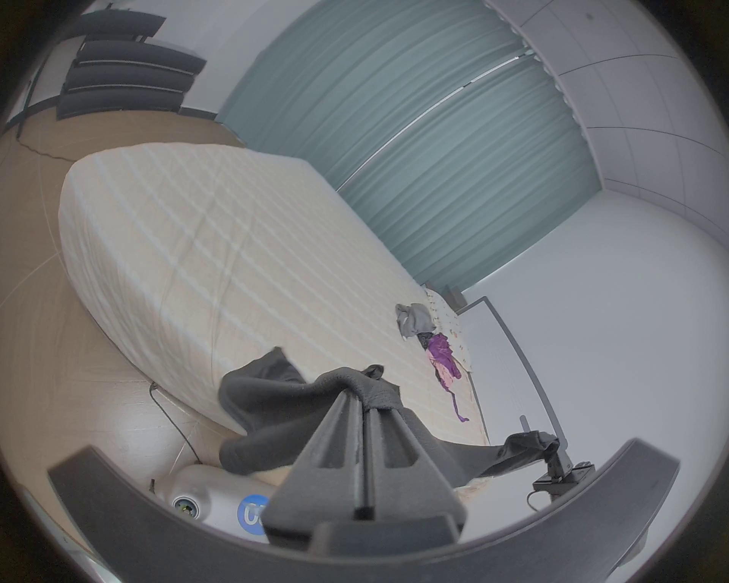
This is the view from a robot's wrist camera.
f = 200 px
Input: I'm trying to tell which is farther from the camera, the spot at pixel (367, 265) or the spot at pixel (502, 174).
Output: The spot at pixel (502, 174)
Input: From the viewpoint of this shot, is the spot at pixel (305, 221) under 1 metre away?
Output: Yes
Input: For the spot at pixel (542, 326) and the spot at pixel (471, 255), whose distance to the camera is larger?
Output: The spot at pixel (471, 255)
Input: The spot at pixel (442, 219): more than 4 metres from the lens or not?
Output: No
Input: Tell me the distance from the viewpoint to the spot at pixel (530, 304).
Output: 1.34 metres
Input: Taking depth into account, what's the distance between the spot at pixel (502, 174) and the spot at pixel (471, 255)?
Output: 0.86 metres
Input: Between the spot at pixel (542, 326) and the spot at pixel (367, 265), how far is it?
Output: 1.37 metres
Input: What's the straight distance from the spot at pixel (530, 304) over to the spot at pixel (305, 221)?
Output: 1.77 metres
